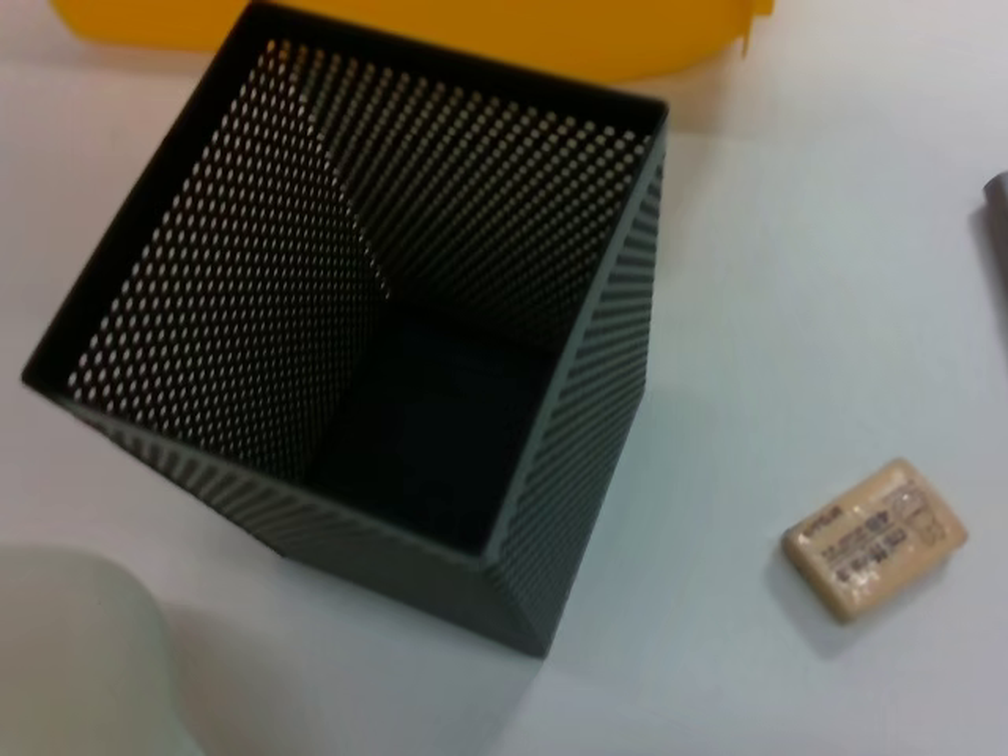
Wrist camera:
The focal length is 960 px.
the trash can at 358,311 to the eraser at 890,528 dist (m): 0.130
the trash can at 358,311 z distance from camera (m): 0.231
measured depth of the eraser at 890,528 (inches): 8.3
